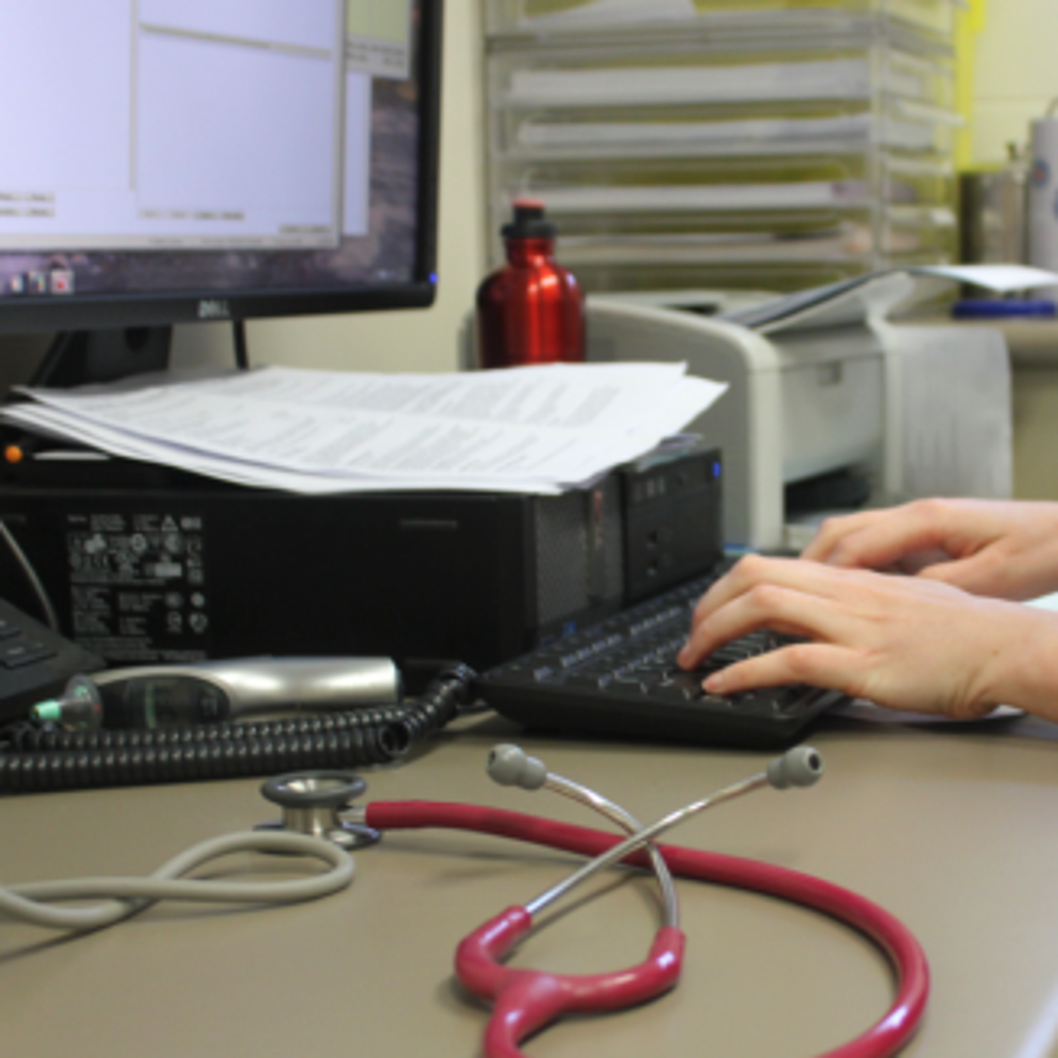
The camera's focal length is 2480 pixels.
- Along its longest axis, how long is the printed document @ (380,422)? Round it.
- 0.4 metres
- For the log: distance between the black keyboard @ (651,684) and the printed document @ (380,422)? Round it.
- 0.3 metres
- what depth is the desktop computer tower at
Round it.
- 1.2 metres
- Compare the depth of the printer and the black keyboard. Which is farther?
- The printer
